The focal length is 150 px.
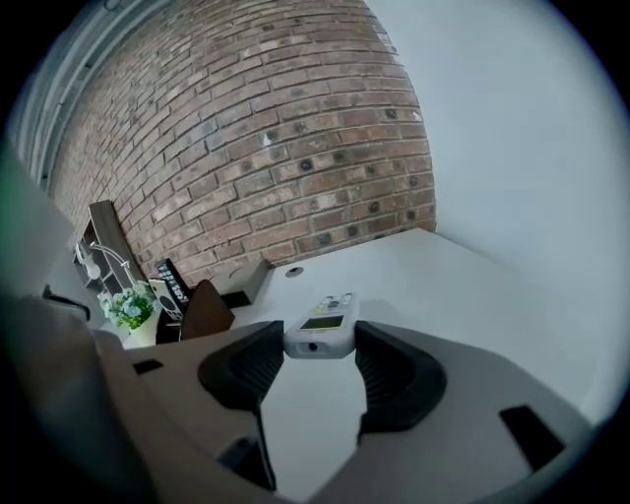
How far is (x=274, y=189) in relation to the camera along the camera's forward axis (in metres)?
0.428

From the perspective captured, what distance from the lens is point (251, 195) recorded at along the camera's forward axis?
1.409ft

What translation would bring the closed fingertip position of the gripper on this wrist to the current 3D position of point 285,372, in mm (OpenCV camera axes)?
(-41, 128, 79)

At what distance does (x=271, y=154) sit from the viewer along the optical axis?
386 mm

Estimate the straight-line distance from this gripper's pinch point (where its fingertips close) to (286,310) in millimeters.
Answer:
228

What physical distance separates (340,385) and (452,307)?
0.220m

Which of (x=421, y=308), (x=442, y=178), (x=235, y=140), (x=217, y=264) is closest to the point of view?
(x=421, y=308)

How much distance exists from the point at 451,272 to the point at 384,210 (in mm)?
290

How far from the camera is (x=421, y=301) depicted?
23.2cm

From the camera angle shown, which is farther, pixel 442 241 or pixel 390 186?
pixel 390 186

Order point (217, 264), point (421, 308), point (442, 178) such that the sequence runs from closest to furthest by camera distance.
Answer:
point (421, 308) < point (442, 178) < point (217, 264)

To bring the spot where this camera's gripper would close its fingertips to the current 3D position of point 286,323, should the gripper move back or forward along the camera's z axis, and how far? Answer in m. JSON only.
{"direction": "forward", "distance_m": 0.170}

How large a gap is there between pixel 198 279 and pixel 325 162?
0.665 metres

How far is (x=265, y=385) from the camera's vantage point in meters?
0.064

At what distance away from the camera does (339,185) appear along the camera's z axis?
1.433ft

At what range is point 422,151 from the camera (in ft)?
1.303

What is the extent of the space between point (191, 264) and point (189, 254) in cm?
4.4

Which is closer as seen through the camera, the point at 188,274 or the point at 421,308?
the point at 421,308

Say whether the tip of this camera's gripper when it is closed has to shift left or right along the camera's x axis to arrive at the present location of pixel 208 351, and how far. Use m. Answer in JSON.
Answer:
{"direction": "left", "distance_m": 0.037}

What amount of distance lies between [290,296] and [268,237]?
229 mm

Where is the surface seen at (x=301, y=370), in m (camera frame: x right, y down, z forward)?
(-0.024, 0.174, 0.185)

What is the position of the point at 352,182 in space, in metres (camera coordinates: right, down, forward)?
(0.109, -0.218, 0.435)

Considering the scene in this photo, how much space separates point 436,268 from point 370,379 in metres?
0.334

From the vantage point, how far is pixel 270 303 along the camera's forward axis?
34.9cm

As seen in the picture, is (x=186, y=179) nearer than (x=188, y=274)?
Yes

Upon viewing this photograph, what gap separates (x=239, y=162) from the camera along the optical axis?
1.267ft

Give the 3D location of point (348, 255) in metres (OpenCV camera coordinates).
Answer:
(0.098, 0.010, 0.463)
